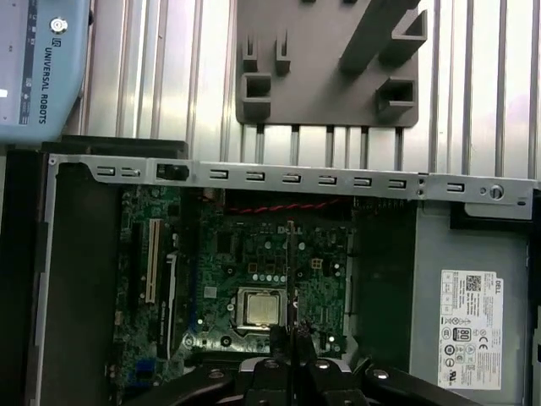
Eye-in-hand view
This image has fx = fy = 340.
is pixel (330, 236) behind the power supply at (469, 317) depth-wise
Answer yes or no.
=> yes
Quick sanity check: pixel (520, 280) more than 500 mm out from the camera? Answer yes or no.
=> no
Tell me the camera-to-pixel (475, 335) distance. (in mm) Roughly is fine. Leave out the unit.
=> 221
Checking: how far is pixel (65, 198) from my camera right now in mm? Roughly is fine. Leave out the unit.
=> 233
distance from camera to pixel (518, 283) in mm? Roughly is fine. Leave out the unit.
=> 223
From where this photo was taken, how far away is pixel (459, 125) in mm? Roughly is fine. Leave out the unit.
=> 381
